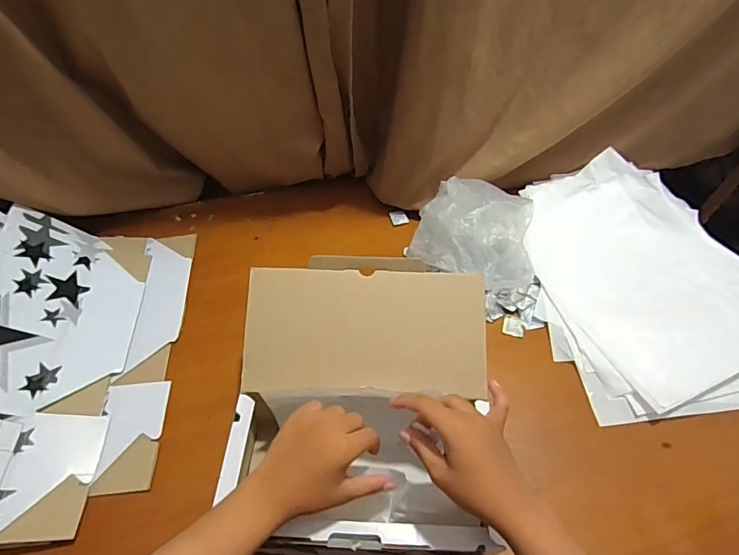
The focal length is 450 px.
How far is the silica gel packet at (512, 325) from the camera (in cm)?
68.2
